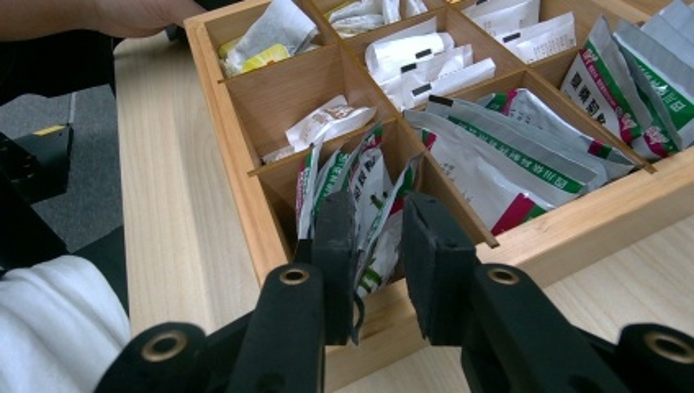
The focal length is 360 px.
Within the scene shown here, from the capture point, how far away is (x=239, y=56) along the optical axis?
234 mm

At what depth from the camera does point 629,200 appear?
0.416 feet

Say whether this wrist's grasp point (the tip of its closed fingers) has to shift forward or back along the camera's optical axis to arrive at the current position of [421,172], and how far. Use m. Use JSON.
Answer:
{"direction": "forward", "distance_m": 0.042}

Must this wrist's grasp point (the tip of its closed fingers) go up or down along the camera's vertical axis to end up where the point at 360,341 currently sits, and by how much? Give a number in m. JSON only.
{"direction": "down", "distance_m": 0.039}

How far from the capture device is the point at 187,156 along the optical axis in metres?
0.27

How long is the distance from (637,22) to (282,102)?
0.20 meters

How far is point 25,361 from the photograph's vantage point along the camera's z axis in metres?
0.20

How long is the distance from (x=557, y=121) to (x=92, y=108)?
157.6cm

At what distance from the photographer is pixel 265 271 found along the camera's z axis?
12.5 centimetres

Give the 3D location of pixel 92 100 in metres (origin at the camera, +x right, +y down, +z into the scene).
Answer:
(-0.961, -0.361, 1.336)

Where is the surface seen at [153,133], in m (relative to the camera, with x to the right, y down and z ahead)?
(-0.154, -0.050, 0.282)

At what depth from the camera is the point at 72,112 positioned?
4.300 ft

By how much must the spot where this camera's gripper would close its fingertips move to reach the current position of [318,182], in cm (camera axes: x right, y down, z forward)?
(-2.0, -1.2, 2.7)

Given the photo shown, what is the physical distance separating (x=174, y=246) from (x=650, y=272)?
26.9 cm

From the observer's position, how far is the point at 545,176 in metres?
0.14

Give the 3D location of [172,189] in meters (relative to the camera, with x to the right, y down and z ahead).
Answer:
(-0.121, -0.005, 0.248)

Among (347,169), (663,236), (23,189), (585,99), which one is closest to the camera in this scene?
(347,169)

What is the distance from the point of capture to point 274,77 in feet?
0.66

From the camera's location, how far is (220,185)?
0.25 m

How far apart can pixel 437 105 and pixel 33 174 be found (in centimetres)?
138.7

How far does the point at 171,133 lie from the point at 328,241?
25.3 cm

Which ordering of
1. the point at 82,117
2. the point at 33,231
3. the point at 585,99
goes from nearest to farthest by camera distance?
the point at 585,99, the point at 33,231, the point at 82,117

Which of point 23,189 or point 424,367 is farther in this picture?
point 23,189

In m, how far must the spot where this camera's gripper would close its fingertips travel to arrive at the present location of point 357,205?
0.04

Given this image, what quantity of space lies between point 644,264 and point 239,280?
220 mm

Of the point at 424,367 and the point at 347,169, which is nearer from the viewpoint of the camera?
the point at 347,169

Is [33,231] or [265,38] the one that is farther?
[33,231]
